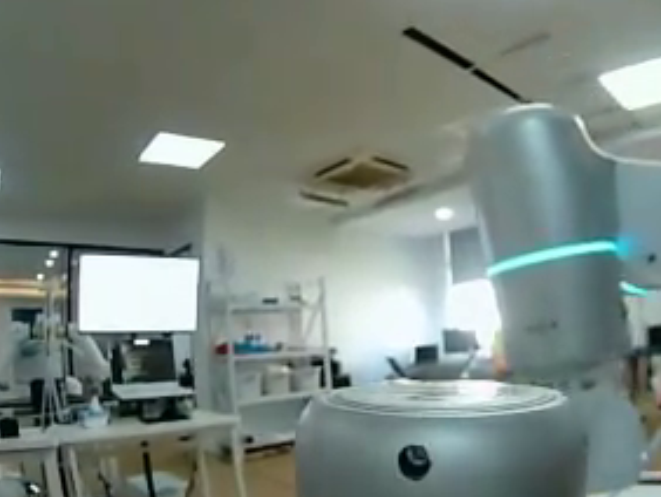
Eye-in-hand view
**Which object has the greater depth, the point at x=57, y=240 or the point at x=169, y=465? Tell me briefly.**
Looks like the point at x=57, y=240.

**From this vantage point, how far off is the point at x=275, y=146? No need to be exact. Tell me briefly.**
It's 13 ft away.

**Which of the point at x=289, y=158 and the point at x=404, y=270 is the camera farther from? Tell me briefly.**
The point at x=404, y=270, I'd say.

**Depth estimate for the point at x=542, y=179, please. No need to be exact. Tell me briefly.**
Looks like 1 ft.

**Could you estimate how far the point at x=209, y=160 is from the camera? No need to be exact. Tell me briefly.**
I'd say 14 ft.

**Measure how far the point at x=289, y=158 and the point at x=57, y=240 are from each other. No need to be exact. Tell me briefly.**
That's roughly 10 ft.

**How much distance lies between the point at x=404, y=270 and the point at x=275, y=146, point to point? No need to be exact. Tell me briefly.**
roughly 10 ft

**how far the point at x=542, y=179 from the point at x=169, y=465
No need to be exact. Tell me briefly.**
Just about 15 ft.

